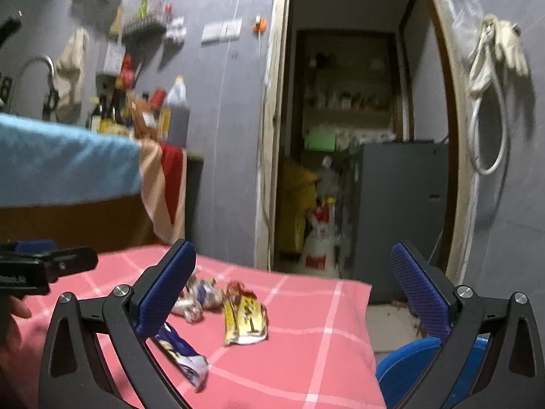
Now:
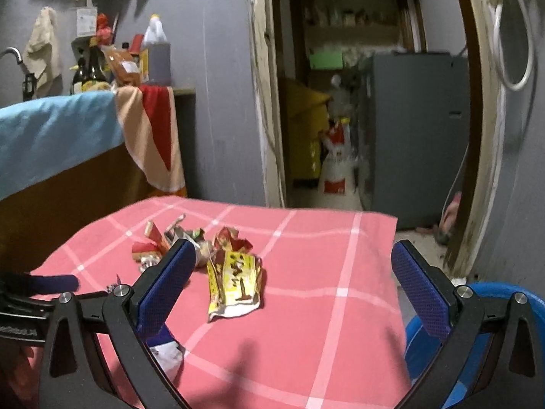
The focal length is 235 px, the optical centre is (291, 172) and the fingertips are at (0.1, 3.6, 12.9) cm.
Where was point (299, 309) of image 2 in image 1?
[296, 341]
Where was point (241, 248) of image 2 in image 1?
[248, 298]
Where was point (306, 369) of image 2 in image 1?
[304, 378]
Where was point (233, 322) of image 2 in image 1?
[245, 348]
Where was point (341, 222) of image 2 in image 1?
[326, 286]
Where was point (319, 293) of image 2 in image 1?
[310, 331]
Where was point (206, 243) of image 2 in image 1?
[219, 291]
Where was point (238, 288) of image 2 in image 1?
[248, 325]
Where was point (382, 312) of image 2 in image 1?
[358, 345]
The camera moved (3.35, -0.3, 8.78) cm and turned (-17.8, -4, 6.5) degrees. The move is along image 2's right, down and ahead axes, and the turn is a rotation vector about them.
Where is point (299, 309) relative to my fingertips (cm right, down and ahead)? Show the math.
Same point in image 1: (296, 341)
Lens distortion: too large to triangulate
Depth by eye ≈ 17.7 cm
Right of the camera ≈ 0.7 cm
Down from the camera ≈ 11.8 cm
Offset = (right, down, depth) − fingertips = (0.7, 11.8, 17.7) − (0.1, 3.6, 12.9) = (0.6, 8.2, 4.8) cm
Between the fingers? no
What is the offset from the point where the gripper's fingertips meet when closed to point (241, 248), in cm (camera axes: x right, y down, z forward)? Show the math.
Same point in image 1: (248, 298)
Lens distortion: significant, but it mostly cancels in the depth
Without the rotation = (248, 298) rotated by (17.8, 4, -6.5) degrees = (277, 217)
Disparity in x = 277 − 241 = 36 px
Pixels from centre = 277 − 291 = -14 px
Depth = (focal length × move right − pixels from centre × move ahead) ÷ disparity = (235 × 3.35 − (-14) × 8.78) ÷ 36 = (787.25 − (-122.92)) ÷ 36 = 910.17 ÷ 36 = 25.3 cm
Right of the camera ≈ -5.6 cm
Down from the camera ≈ 8.7 cm
Offset = (right, down, depth) − fingertips = (-5.6, 8.7, 25.3) − (0.1, 3.6, 12.9) = (-5.7, 5.1, 12.4) cm
Between the fingers? no
